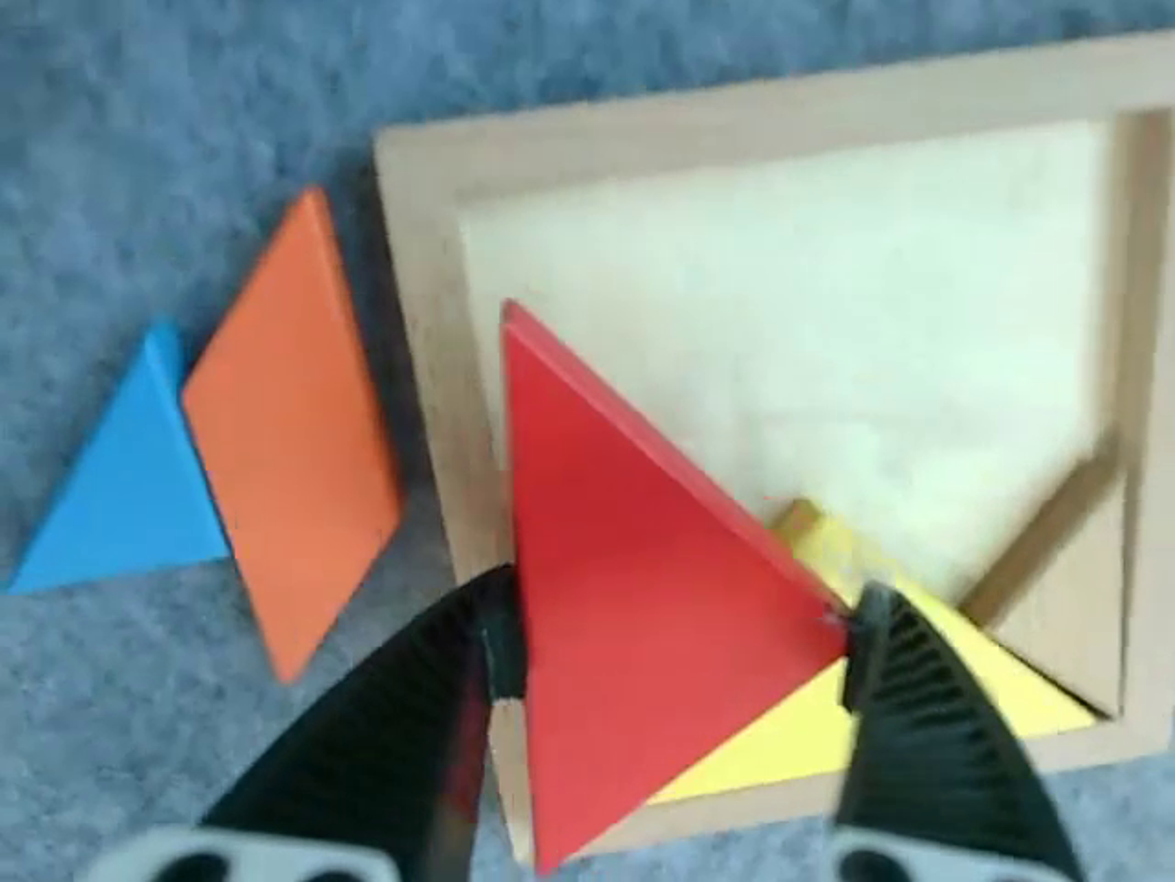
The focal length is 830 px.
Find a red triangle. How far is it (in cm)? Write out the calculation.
Location: (632, 572)
Edges: (523, 585), (801, 566)
Size in the image = √((801 - 523)² + (585 - 566)²) = 279 px
True size ≈ 3.8 cm
Distance = focal length · true size / size in the image = 830 · 3.8 / 279 = 11.3 cm
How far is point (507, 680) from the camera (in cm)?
11.3
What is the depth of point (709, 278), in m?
0.125
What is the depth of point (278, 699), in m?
0.143
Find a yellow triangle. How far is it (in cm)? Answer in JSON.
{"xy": [827, 721], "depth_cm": 14.4}
